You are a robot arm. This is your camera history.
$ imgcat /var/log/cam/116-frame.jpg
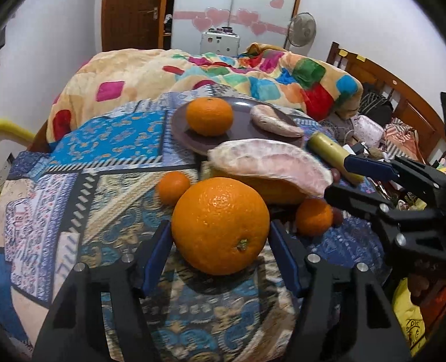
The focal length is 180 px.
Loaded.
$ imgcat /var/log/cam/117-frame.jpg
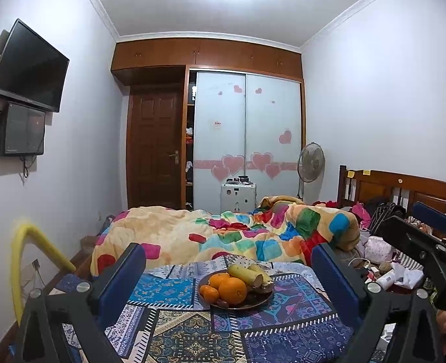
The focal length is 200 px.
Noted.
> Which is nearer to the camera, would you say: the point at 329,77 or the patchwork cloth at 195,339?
patchwork cloth at 195,339
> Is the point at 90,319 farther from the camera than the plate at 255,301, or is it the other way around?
plate at 255,301
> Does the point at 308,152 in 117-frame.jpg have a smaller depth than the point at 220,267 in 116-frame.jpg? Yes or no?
No.
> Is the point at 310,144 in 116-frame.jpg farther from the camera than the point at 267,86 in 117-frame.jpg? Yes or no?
No.
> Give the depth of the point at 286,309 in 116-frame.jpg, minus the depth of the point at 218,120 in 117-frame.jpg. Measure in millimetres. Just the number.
-2203
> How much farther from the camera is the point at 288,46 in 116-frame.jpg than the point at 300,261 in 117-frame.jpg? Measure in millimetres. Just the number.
683
